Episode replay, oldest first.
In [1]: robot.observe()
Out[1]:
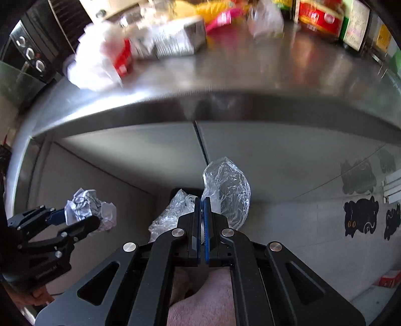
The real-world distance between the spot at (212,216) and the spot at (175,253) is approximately 37 mm.
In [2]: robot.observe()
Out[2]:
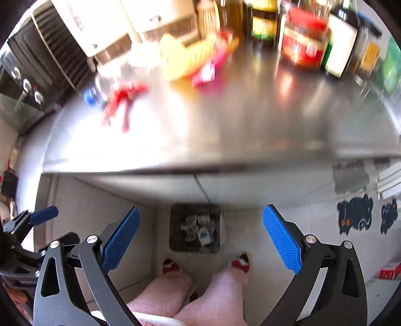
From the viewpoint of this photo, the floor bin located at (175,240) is 583 mm away.
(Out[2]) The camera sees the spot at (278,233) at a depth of 78 mm.
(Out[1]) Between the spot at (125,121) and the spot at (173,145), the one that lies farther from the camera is the spot at (173,145).
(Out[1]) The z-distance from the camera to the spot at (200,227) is 86 mm.
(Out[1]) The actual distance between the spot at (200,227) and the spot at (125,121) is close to 120 mm.
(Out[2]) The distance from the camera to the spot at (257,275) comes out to 701 mm.
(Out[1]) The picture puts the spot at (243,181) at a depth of 138 mm.
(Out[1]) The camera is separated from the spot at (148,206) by 800 mm.
